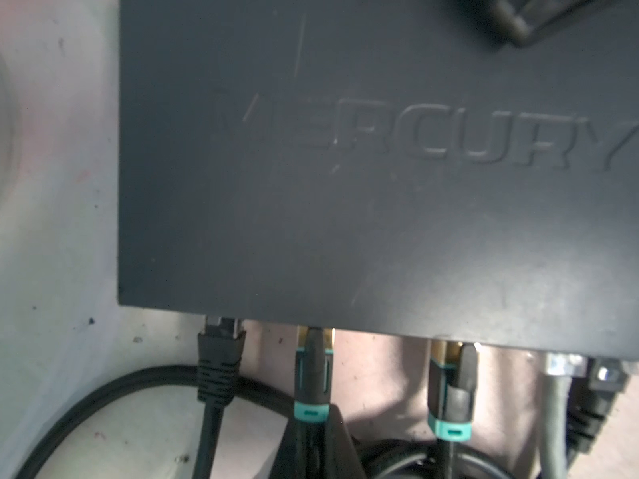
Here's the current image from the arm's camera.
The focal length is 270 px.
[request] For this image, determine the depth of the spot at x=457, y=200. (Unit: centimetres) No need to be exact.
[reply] 7 centimetres
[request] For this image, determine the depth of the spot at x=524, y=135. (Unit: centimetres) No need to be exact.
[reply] 7 centimetres
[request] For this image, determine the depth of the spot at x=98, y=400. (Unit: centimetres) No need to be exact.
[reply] 10 centimetres
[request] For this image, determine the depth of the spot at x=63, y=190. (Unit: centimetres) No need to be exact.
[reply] 10 centimetres
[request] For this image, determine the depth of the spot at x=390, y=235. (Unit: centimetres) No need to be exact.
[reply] 7 centimetres
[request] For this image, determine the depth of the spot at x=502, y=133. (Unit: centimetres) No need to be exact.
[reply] 7 centimetres
